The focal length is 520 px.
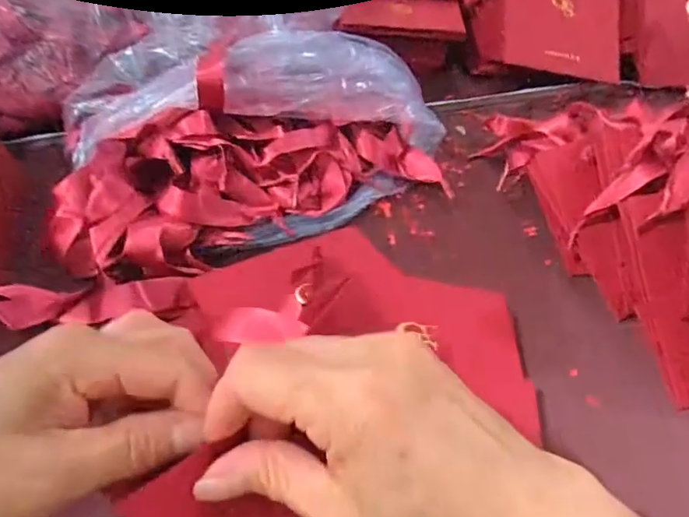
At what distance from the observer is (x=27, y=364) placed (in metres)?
0.17

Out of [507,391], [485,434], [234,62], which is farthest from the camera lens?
[234,62]

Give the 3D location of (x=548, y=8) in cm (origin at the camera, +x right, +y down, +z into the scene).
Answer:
(23.8, -29.1, 60.9)

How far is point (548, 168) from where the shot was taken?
41.8 centimetres

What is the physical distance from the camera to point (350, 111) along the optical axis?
447 mm

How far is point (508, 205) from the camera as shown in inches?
17.73

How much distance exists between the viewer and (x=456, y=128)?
0.55 meters

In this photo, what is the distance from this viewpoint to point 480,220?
441 mm

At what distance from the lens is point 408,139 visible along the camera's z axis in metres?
0.49

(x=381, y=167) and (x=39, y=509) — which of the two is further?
(x=381, y=167)

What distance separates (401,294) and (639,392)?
0.538 ft

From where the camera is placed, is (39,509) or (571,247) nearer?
(39,509)

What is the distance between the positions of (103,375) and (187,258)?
20.0 cm

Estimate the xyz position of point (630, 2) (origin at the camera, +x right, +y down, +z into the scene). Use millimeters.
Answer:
(343, -307, 626)

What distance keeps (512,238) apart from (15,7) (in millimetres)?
509

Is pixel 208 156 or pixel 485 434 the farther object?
pixel 208 156

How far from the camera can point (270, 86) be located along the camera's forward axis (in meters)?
0.44

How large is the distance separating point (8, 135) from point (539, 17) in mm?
583

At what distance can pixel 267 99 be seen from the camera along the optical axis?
439 millimetres

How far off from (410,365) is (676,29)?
68.5 centimetres

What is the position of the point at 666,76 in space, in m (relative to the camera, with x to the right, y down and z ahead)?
(0.395, -0.223, 0.640)

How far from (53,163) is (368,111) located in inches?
12.95

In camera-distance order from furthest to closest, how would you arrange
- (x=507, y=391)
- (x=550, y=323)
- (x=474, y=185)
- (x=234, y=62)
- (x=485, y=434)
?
(x=474, y=185), (x=234, y=62), (x=550, y=323), (x=507, y=391), (x=485, y=434)
